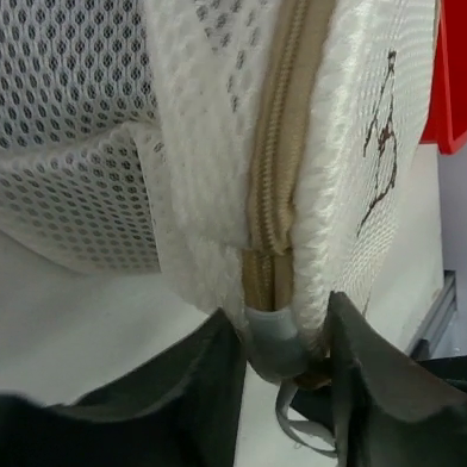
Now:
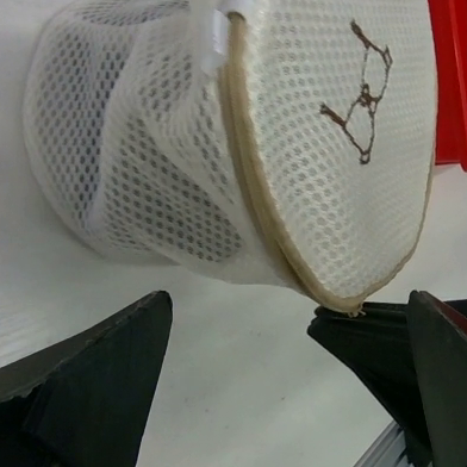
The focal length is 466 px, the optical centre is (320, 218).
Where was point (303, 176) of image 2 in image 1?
moved
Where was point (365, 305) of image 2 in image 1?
moved
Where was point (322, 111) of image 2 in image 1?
moved
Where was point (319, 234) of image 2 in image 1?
moved
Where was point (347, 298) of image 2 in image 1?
moved
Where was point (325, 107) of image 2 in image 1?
moved
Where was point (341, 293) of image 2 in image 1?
moved
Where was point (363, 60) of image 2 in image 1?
moved
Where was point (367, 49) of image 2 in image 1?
moved
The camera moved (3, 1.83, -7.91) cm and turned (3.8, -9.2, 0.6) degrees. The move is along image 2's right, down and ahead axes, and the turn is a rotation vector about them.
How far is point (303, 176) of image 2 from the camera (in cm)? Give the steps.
Same point in image 1: it moved, so can't triangulate
Depth ≈ 15.8 cm
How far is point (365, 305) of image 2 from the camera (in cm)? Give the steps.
Same point in image 1: it moved, so can't triangulate
Depth ≈ 20.6 cm
